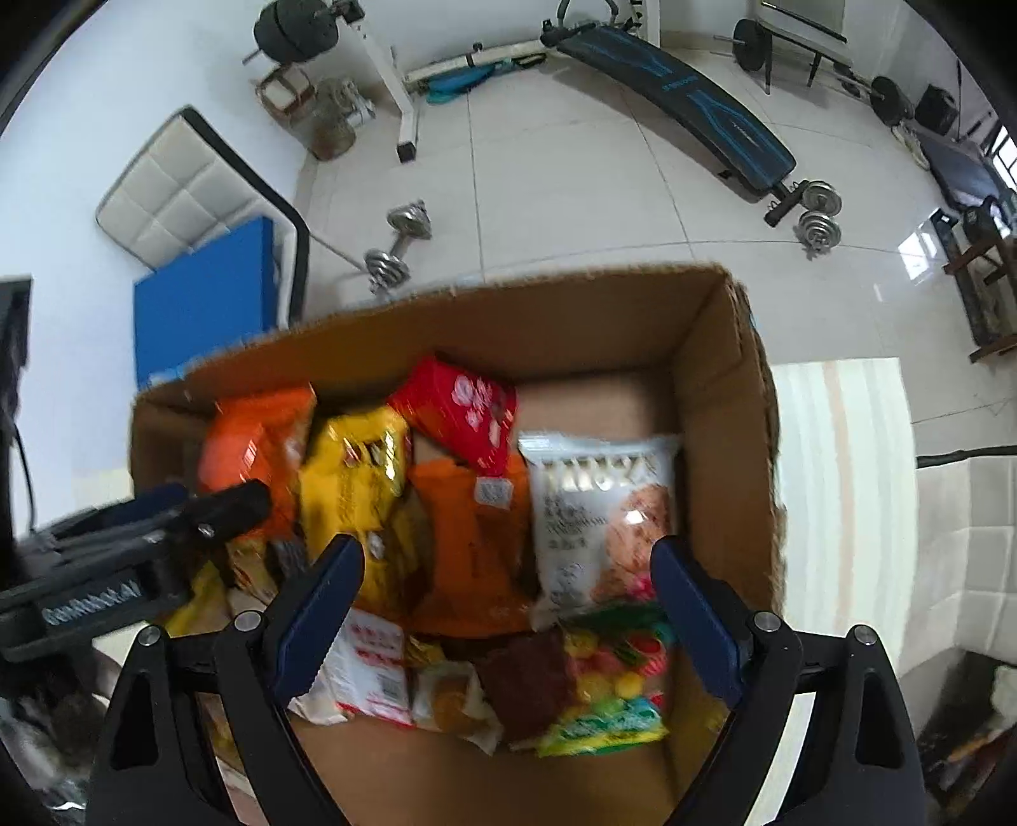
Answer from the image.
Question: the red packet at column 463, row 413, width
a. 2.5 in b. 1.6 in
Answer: b. 1.6 in

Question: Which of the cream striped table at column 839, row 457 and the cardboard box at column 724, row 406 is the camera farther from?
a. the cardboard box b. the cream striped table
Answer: b. the cream striped table

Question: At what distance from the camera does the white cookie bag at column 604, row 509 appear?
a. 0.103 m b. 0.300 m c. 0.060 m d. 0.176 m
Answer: d. 0.176 m

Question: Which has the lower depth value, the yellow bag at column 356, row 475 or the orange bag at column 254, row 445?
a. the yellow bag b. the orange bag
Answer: b. the orange bag

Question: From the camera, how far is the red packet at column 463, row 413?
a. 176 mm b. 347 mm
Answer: a. 176 mm

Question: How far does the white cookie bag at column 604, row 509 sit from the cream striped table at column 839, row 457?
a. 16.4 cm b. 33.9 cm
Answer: a. 16.4 cm

